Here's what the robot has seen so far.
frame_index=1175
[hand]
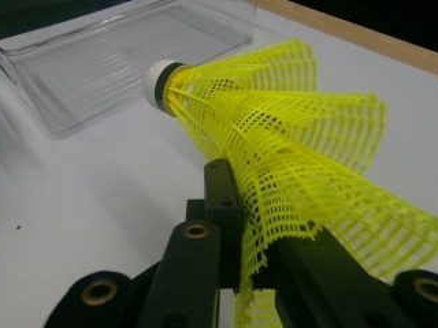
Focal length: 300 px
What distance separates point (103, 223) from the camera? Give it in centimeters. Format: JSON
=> {"result_cm": 19.2}
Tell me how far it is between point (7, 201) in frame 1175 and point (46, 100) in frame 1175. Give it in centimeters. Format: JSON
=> {"result_cm": 11.5}
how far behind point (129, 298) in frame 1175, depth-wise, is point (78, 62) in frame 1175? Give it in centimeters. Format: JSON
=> {"result_cm": 26.9}
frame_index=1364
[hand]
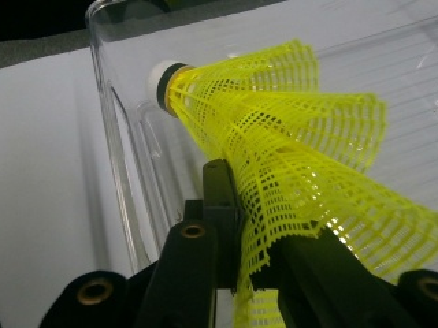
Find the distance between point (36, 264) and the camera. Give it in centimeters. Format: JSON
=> {"result_cm": 15.8}
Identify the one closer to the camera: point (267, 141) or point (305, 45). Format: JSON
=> {"result": "point (267, 141)"}
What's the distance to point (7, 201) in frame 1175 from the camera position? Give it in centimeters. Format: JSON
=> {"result_cm": 20.2}
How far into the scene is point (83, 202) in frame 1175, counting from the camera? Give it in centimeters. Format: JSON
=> {"result_cm": 20.3}
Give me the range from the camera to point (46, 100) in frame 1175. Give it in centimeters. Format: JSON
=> {"result_cm": 27.5}
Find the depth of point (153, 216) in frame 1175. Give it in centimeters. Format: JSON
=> {"result_cm": 19.7}
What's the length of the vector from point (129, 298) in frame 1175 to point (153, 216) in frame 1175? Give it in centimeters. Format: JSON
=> {"result_cm": 14.6}
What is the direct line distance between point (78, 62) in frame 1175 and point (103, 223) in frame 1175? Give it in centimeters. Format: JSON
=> {"result_cm": 21.6}
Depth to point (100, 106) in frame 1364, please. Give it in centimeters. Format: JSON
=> {"result_cm": 20.4}
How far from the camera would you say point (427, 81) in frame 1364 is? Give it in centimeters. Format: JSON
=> {"result_cm": 20.9}
